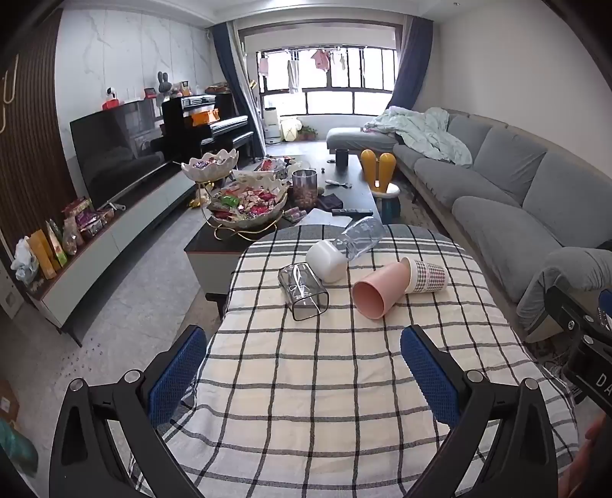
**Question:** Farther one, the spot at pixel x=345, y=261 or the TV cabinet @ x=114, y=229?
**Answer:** The TV cabinet @ x=114, y=229.

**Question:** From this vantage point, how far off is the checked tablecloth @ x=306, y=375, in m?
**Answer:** 0.314 m.

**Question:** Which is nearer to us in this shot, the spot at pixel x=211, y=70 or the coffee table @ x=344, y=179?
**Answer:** The coffee table @ x=344, y=179.

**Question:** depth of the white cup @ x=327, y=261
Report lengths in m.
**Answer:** 0.436 m.

